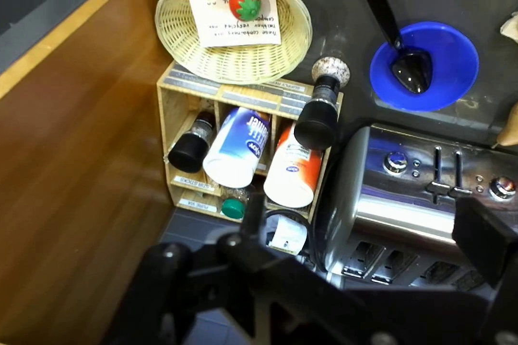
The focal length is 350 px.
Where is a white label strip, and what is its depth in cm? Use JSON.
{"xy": [199, 186], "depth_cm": 69.9}
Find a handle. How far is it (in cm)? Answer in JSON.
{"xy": [382, 15], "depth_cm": 42.1}
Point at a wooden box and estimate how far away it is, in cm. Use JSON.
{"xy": [225, 97], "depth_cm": 55.7}
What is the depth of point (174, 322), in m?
0.085
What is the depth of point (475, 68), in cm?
46.9
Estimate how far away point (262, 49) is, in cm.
54.3
